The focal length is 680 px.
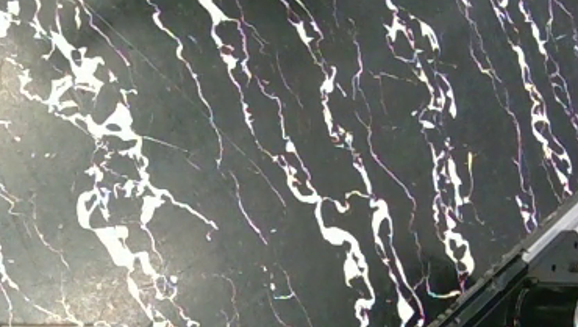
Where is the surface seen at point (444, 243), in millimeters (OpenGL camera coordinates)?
(120, -63, -544)

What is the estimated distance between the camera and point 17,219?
34.2 centimetres

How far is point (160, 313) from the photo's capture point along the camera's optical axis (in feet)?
1.266

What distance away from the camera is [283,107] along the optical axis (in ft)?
1.511

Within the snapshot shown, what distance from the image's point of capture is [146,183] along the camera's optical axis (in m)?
0.391

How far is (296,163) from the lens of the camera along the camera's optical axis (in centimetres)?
46.2

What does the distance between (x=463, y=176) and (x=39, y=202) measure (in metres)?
0.347

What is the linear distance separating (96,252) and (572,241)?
1.500 ft

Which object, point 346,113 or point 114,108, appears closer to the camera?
point 114,108

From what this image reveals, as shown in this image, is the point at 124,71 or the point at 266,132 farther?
the point at 266,132

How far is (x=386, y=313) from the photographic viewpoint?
49.8 centimetres

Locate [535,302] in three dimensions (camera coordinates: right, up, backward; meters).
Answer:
(0.199, -0.114, -0.567)

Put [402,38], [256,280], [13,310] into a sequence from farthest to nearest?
[402,38]
[256,280]
[13,310]

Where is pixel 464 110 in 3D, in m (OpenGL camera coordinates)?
(0.140, 0.041, -0.576)

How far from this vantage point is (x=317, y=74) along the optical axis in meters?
0.482

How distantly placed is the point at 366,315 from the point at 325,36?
198mm

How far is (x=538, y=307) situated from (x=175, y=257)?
1.056 ft

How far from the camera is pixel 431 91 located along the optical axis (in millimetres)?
553

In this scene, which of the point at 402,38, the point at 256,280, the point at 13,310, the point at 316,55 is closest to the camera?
the point at 13,310

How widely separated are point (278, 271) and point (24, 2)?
22.3 cm

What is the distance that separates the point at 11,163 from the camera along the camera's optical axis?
0.344m

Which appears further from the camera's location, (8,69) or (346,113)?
(346,113)

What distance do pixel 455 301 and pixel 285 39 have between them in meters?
0.247
